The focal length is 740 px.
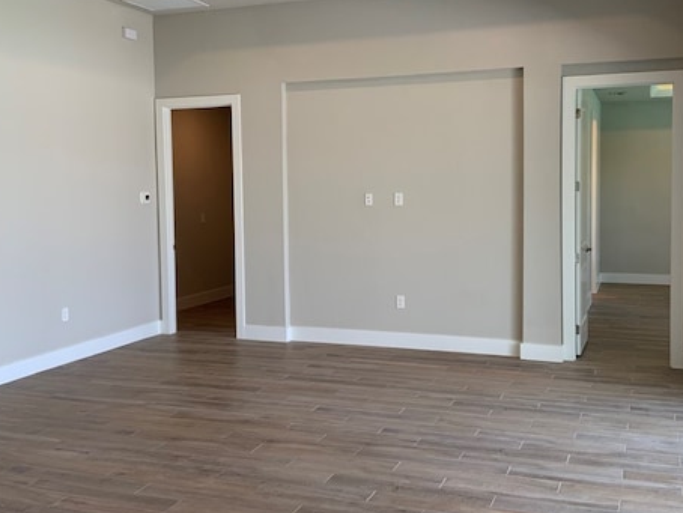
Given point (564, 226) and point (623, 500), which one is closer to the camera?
point (623, 500)

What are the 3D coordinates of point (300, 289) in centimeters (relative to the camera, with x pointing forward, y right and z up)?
(696, -39, -31)

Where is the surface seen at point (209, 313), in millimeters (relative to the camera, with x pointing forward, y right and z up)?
(8543, -1509, -652)

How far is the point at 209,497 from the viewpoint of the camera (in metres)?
3.55

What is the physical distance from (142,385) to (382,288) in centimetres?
228

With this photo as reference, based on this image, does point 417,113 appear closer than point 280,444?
No

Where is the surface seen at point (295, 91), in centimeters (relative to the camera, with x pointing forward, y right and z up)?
(676, -42, 152)

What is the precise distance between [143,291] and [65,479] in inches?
138

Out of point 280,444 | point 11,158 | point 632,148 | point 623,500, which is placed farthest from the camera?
point 632,148

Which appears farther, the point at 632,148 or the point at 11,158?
the point at 632,148

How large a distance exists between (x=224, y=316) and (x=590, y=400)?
4465 mm

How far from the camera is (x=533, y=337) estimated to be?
20.1 ft

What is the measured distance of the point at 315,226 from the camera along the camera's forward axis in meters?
6.84

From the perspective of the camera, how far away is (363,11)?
6.34 m

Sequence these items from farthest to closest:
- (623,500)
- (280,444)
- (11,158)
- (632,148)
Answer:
(632,148)
(11,158)
(280,444)
(623,500)

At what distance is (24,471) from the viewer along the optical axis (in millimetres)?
3887

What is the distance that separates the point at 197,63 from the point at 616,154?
662cm

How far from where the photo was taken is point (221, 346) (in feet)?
22.3

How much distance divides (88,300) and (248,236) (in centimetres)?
154

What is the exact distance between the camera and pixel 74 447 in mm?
4238

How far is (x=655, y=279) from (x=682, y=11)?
600 centimetres

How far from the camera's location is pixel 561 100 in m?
5.87

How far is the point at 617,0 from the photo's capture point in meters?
5.60
